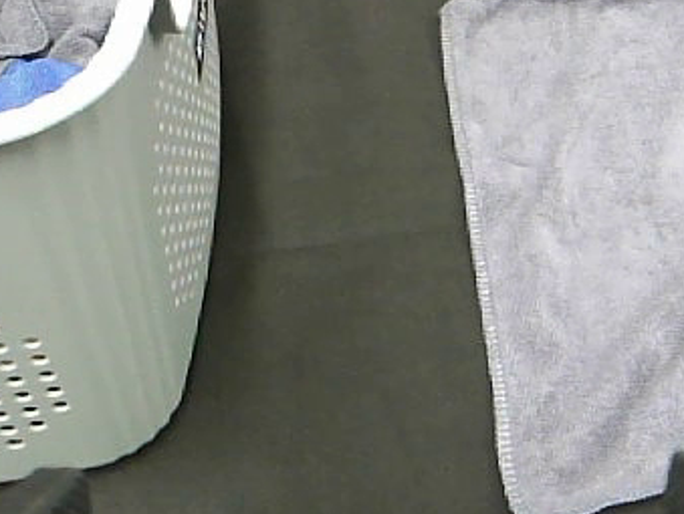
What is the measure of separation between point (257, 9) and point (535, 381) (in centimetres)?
30.3

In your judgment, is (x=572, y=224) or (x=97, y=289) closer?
(x=97, y=289)

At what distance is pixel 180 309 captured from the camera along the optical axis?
15.60 inches

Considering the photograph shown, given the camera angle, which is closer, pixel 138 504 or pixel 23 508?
pixel 23 508

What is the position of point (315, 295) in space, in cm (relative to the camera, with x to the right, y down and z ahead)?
(-1.2, 1.8, 45.9)

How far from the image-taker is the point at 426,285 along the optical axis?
0.461 meters

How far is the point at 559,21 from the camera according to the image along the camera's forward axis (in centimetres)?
58.4

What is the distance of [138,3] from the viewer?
0.284m

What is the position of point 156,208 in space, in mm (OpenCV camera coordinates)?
(-63, -16, 341)

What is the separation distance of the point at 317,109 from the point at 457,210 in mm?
104

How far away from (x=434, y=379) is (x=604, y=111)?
19.8cm

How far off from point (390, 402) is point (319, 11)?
0.279 metres

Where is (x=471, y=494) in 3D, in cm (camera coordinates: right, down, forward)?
(5.1, 9.4, 39.1)

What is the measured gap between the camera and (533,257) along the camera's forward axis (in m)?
0.467

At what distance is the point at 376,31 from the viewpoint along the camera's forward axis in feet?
1.926

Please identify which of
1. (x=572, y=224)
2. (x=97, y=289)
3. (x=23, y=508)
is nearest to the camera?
(x=23, y=508)

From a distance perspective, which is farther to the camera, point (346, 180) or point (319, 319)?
point (346, 180)

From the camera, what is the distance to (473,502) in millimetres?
389

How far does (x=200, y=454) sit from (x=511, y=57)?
29.5 centimetres

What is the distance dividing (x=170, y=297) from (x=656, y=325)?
8.32 inches

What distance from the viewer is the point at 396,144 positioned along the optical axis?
52.4cm

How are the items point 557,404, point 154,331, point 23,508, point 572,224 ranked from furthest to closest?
point 572,224 → point 557,404 → point 154,331 → point 23,508

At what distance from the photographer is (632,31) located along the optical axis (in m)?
0.578
